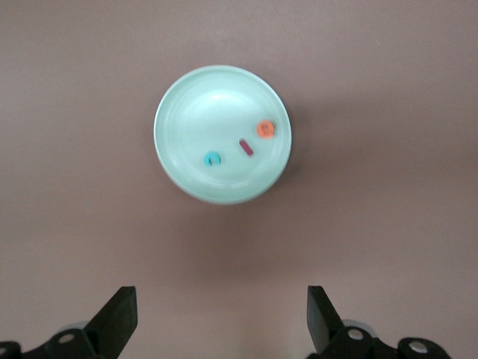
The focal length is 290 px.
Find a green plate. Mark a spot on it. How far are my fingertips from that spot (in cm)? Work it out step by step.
Where the fingertips would meet: pixel (223, 292), depth ≈ 16.4 cm
Green plate: pixel (211, 111), depth ≈ 41.6 cm
Forward = object depth - fingertip depth = 41.6 - 16.4 = 25.2 cm
Right of the fingertips ≈ -3.2 cm
Down from the fingertips ≈ -16.4 cm
Distance = √(forward² + right² + down²) = √(25.2² + (-3.2)² + (-16.4)²) = 30.2 cm
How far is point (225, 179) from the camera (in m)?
0.451
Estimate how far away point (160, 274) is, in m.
0.534
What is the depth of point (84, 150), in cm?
45.8
